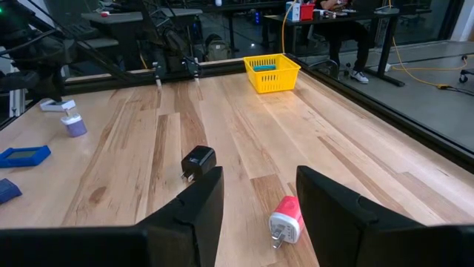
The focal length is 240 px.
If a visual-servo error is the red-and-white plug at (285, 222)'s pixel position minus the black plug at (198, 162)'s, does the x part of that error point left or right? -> Right
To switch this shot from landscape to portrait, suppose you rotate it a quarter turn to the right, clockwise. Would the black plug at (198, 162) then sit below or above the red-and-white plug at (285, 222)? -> Above
